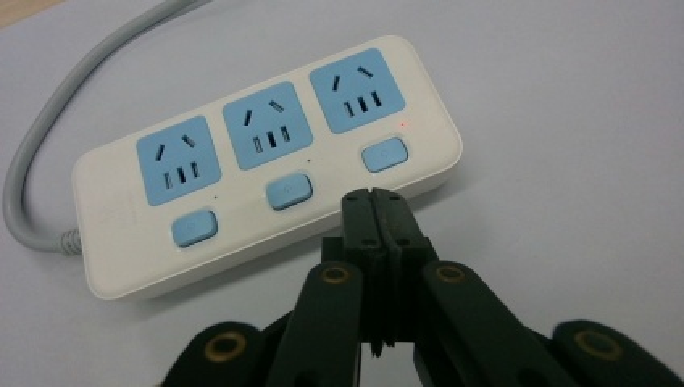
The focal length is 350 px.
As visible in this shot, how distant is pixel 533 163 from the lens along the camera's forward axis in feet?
0.550

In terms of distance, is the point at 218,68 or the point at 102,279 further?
the point at 218,68

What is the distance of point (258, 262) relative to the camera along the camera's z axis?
168 millimetres

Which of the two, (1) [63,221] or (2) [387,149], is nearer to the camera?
(2) [387,149]

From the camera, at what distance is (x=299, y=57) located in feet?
0.646

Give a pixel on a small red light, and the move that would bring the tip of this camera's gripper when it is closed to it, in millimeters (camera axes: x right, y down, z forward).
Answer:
(402,124), offset (16, -36, 34)

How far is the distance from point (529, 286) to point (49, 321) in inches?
8.94

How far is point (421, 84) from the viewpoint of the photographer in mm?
152

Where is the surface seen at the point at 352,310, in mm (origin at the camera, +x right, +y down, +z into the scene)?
(2, 20, 61)

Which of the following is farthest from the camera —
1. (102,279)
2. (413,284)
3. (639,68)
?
(639,68)

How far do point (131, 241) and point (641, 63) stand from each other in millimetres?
257

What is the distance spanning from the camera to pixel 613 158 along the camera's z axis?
0.165 m

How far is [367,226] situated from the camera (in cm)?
8.9

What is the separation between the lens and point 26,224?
0.176m

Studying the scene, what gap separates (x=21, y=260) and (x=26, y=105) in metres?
0.094

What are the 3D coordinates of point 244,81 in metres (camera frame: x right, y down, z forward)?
(-0.055, -0.063, 0.196)

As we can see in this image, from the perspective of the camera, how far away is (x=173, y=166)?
0.152 m

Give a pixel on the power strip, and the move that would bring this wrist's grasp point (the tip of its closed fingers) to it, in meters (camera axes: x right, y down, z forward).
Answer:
(265, 152), offset (-0.042, -0.025, 0.036)

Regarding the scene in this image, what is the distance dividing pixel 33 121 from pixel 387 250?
0.769ft
